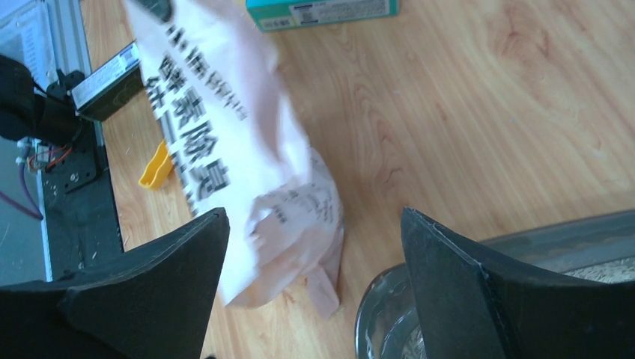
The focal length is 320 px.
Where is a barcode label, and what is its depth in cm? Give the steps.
Position in the image: (276, 22)
Endpoints: (261, 24), (293, 21)
Size in the image = √((293 − 261)² + (24 − 21)²) = 32 px
True size ≈ 4.3 cm
Depth = focal length × true size ÷ size in the image = 320 × 4.3 ÷ 32 = 43.0 cm
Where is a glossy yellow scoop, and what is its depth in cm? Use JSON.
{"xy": [159, 166], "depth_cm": 42.3}
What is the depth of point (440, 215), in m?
0.337
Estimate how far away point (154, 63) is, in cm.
20.2
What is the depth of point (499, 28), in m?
0.360
